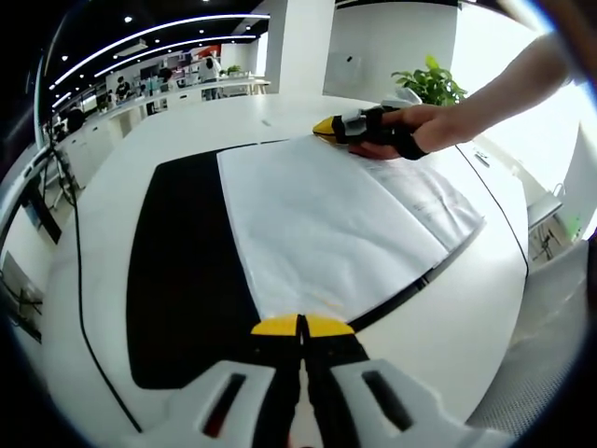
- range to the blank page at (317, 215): 19cm.
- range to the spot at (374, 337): 11cm.
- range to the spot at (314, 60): 210cm.
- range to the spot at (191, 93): 153cm.
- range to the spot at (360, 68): 227cm.
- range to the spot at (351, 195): 22cm.
